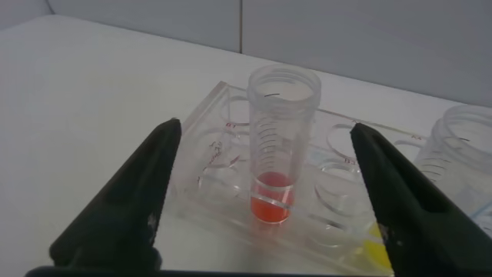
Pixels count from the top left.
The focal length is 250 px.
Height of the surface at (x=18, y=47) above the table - 0 cm
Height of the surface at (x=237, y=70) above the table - 0 cm
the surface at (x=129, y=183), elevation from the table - 11 cm
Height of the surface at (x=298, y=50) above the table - 2 cm
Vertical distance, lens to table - 18 cm
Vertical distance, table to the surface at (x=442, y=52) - 5 cm
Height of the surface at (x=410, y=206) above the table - 11 cm
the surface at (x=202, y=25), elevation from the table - 3 cm
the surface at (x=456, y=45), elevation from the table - 6 cm
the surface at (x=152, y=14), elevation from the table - 3 cm
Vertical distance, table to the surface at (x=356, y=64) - 2 cm
